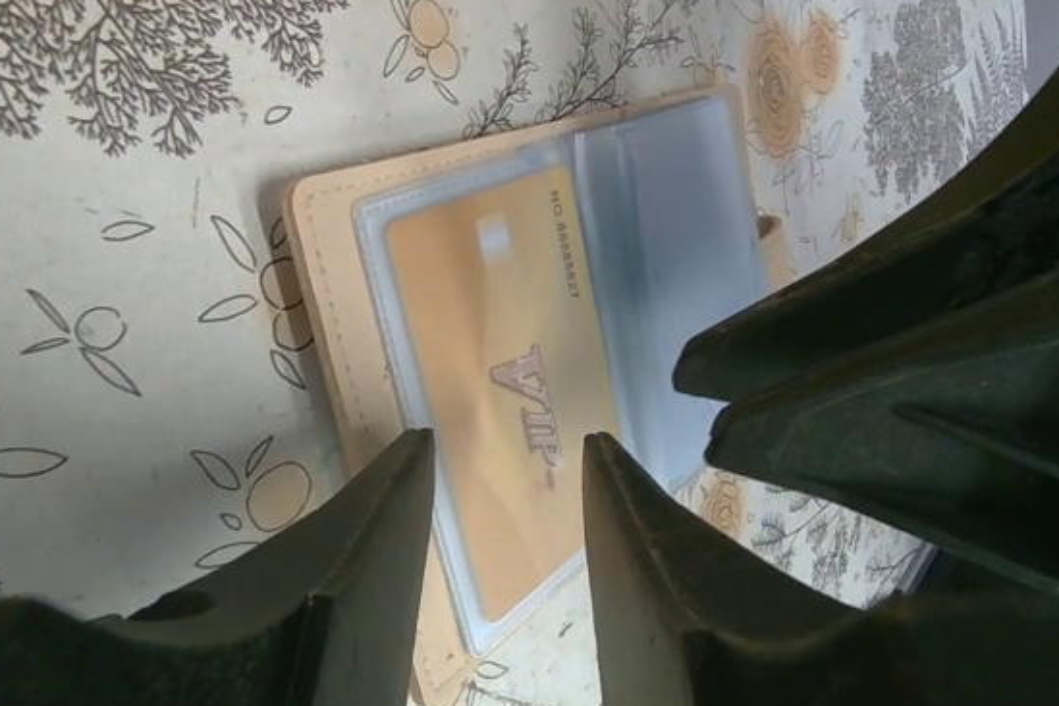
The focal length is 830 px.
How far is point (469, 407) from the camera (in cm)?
16.6
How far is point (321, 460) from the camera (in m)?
0.148
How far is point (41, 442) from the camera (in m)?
0.114
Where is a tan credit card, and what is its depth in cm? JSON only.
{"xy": [490, 263], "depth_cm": 16.8}
